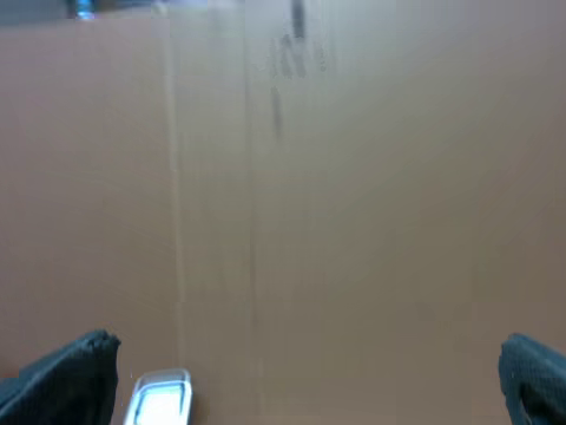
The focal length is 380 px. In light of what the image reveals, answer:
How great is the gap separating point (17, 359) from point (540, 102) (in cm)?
105.3

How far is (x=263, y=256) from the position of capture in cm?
67.1

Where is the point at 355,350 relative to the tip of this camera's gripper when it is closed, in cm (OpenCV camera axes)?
(11.6, 19.9, 54.8)

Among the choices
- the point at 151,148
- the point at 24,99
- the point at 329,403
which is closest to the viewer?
the point at 329,403

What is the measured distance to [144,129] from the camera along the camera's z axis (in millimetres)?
710

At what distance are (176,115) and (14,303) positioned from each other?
1.592 feet

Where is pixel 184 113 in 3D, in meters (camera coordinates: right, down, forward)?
(-0.172, -0.174, 0.693)

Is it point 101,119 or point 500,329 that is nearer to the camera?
point 500,329

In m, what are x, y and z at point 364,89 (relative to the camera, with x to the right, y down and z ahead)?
(0.137, -0.205, 0.624)

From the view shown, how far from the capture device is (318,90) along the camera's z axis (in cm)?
64.0

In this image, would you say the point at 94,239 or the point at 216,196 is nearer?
the point at 216,196

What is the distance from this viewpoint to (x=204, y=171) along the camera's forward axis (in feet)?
2.259

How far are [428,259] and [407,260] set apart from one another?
1.36 inches

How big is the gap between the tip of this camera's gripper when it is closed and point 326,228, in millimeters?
555

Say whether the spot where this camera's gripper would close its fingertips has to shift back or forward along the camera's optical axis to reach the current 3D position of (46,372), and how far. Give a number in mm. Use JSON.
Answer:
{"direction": "back", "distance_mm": 19}

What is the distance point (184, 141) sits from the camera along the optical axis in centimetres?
69.5

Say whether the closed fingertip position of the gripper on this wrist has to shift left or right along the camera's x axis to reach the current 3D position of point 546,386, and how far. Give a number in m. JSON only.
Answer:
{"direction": "right", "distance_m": 0.044}

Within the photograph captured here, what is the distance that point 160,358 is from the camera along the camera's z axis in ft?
2.359

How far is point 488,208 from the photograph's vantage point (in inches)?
23.16

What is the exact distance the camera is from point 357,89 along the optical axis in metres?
0.626

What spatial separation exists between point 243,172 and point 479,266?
0.424 m

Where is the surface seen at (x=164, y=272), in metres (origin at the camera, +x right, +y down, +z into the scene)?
(-0.211, 0.107, 0.711)

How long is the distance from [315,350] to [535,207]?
0.432 m

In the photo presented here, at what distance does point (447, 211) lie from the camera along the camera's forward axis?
602mm

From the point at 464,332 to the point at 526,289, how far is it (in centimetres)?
12.1

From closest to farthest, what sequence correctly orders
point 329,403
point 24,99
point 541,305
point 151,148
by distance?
point 541,305
point 329,403
point 151,148
point 24,99

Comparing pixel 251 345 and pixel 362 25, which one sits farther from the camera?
pixel 251 345
